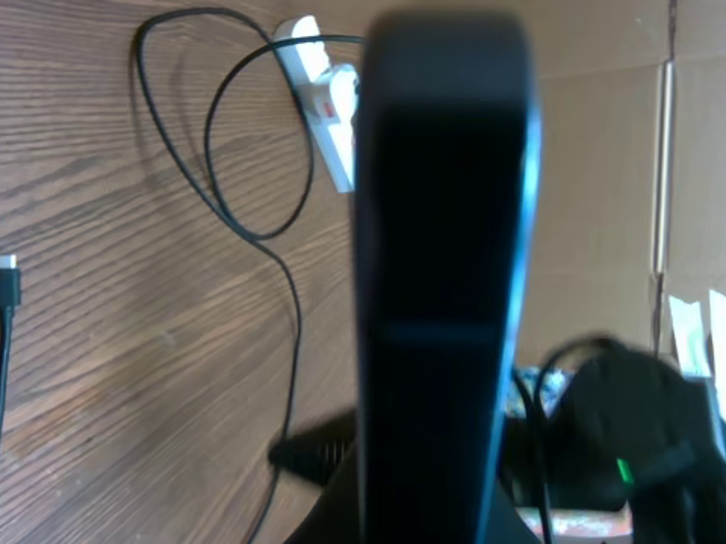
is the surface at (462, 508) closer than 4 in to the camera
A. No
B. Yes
B.
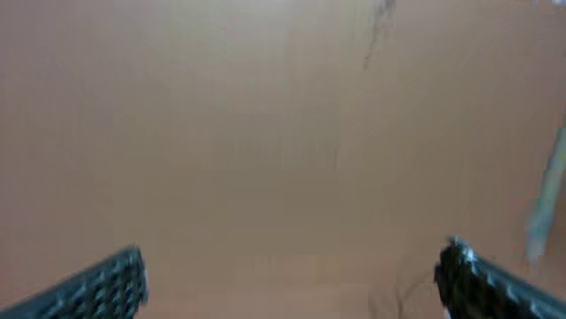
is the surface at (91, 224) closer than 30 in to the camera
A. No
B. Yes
B.
